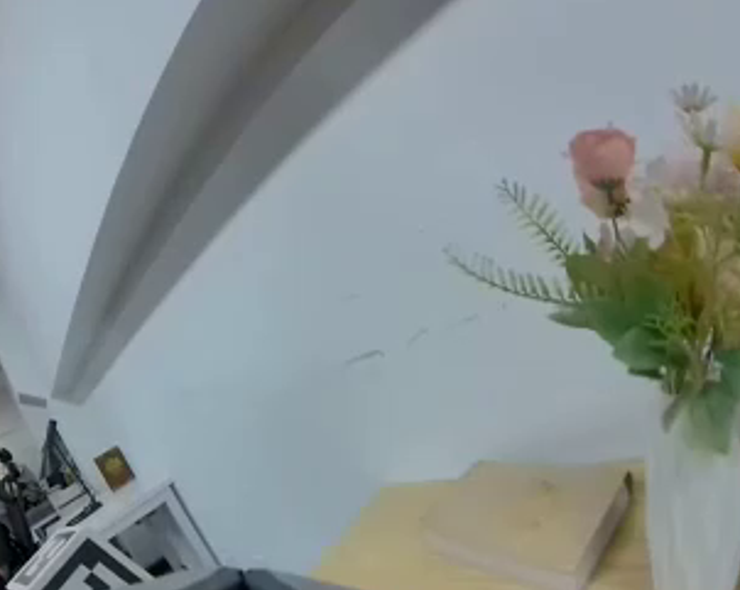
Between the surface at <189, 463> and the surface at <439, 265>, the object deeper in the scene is the surface at <189, 463>.
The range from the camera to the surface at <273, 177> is 648 mm.
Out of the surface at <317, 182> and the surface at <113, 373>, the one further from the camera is the surface at <113, 373>.
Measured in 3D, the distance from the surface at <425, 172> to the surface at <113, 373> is 1562 mm.
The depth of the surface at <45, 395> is 1806 mm.
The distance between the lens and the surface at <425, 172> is 528 mm.
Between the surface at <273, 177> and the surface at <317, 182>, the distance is 94 mm.
